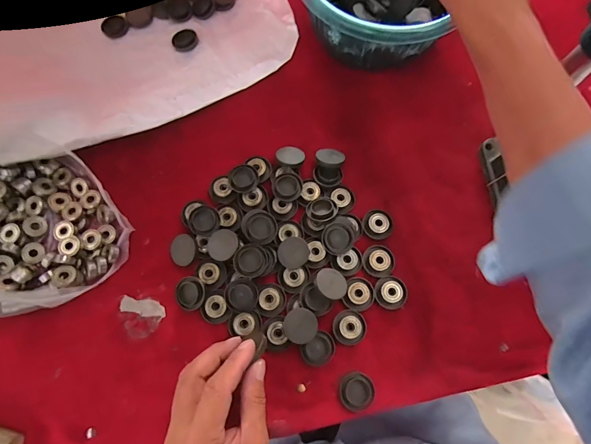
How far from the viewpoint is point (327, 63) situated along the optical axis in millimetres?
423

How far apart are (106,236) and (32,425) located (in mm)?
189

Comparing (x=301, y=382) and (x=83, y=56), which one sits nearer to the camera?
(x=301, y=382)

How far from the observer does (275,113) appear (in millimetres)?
407

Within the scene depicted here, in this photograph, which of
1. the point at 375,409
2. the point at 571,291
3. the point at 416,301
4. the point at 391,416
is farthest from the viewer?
the point at 391,416

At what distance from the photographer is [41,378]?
0.340m

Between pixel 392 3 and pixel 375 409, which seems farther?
pixel 392 3

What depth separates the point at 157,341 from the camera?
34.4cm

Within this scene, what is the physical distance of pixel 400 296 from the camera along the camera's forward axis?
1.160 ft

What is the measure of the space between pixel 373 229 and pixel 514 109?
0.570ft

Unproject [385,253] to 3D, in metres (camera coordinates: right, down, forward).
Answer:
(0.095, 0.033, 0.367)

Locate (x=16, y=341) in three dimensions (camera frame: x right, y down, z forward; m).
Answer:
(-0.279, 0.119, 0.347)

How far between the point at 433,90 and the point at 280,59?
19.2 cm

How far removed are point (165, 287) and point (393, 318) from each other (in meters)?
0.236

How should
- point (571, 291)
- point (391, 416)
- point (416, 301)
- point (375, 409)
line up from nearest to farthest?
point (571, 291)
point (375, 409)
point (416, 301)
point (391, 416)

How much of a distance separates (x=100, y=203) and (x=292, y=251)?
0.698ft

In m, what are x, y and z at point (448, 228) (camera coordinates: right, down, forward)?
(0.169, 0.007, 0.382)

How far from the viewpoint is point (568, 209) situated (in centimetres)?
22.3

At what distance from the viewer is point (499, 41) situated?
23.0cm

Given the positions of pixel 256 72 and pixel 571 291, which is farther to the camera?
pixel 256 72

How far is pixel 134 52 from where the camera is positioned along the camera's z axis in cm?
43.2

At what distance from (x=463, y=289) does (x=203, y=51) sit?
0.413 metres

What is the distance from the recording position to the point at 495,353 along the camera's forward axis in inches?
13.68
